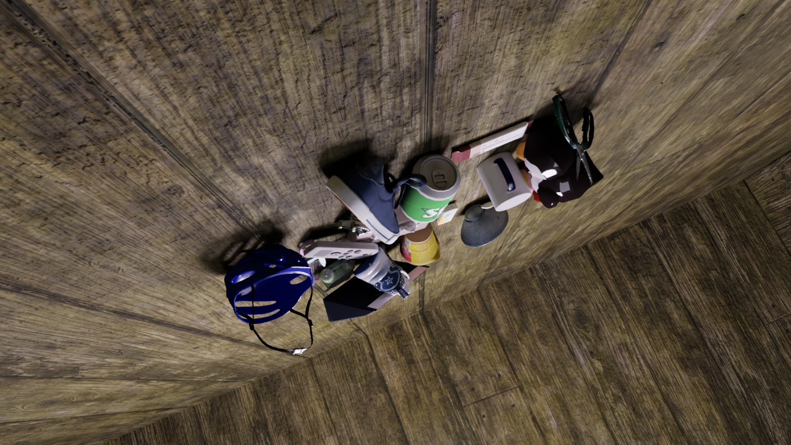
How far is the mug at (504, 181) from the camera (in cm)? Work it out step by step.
Edges: (490, 156), (515, 206)
Real size across the view: about 11.3 cm
Size in pixels = sqrt((515 - 490)^2 + (206 - 156)^2) = 56 px
Focal length: about 570 px
Distance from the camera = focal length * real size / size in pixels = 570 * 11.3 / 56 = 115.0 cm
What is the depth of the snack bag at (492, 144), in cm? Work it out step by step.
Edges: (451, 157), (531, 125)
Real size across the view: about 15.9 cm
Size in pixels = sqrt((531 - 451)^2 + (157 - 125)^2) = 86 px
Distance from the camera = focal length * real size / size in pixels = 570 * 15.9 / 86 = 105.4 cm
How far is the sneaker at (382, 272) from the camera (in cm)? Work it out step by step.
Edges: (367, 258), (406, 298)
Real size across the view: about 13.4 cm
Size in pixels = sqrt((406 - 367)^2 + (298 - 258)^2) = 56 px
Distance from the camera = focal length * real size / size in pixels = 570 * 13.4 / 56 = 136.4 cm
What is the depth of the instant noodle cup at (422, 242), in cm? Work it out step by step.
Edges: (401, 255), (438, 240)
Real size across the view: about 9.4 cm
Size in pixels = sqrt((438 - 401)^2 + (255 - 240)^2) = 40 px
Distance from the camera = focal length * real size / size in pixels = 570 * 9.4 / 40 = 133.9 cm
